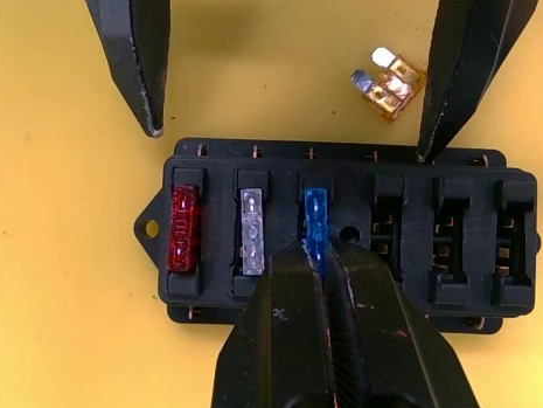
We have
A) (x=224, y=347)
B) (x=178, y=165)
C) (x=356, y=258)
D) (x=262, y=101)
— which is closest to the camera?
(x=224, y=347)

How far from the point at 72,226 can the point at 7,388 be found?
0.159ft

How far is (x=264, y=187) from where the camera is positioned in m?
0.11

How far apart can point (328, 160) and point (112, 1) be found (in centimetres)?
6.0

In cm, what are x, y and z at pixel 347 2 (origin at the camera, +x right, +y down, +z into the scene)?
(2.3, -6.1, 13.8)

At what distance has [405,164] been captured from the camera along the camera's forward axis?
0.382 feet

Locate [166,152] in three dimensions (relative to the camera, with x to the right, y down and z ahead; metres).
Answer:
(-0.031, -0.015, 0.133)

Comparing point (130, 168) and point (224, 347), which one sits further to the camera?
point (130, 168)

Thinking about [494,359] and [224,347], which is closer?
[224,347]

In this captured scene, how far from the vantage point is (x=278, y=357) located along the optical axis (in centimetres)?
6.0

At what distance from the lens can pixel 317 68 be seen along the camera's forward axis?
0.14 metres

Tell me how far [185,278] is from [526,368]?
9.9 cm

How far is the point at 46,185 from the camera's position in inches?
5.13

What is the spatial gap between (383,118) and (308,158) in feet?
0.09

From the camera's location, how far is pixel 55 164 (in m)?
0.13

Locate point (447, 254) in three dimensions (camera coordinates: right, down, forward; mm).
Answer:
(45, 13, 116)

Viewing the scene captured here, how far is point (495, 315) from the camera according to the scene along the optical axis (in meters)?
0.11

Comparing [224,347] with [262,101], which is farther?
[262,101]

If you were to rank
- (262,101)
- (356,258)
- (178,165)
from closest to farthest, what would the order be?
(356,258) → (178,165) → (262,101)

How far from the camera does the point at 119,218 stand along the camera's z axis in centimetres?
13.0

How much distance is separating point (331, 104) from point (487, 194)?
0.05m

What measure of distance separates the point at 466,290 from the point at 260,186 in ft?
0.18

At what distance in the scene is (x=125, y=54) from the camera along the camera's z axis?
10.3cm
